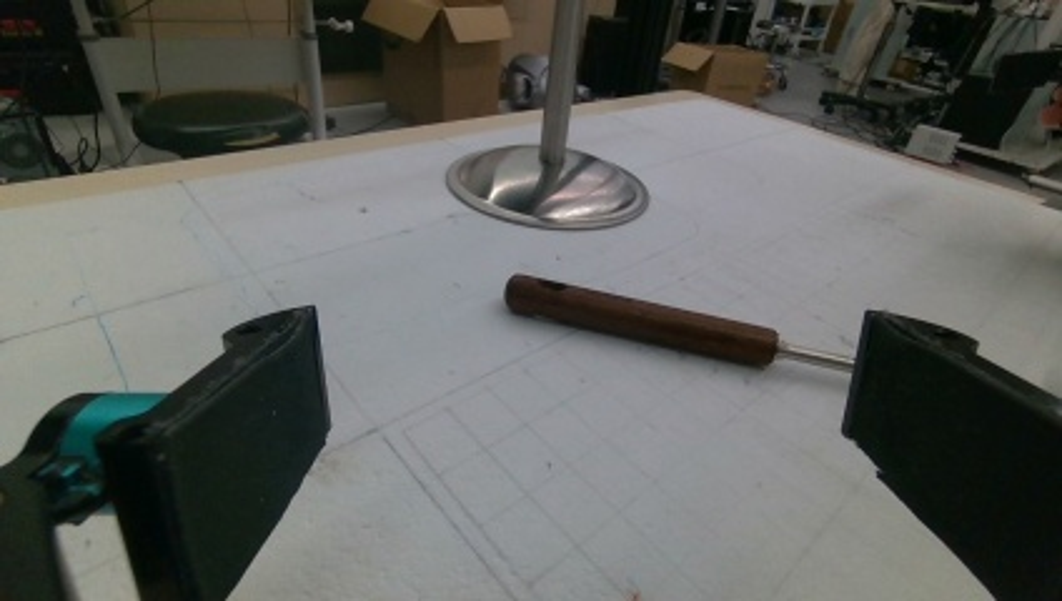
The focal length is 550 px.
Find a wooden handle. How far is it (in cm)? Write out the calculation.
Position in the image: (685, 331)
Endpoints: (508, 292), (774, 350)
Size in the image = √((774 − 508)² + (350 − 292)²) = 272 px
True size ≈ 12.4 cm
Depth = focal length × true size ÷ size in the image = 550 × 12.4 ÷ 272 = 25.1 cm
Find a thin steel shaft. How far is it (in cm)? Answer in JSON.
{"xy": [559, 81], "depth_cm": 36.0}
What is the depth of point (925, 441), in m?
0.078
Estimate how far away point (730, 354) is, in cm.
24.7
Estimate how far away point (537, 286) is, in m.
0.258
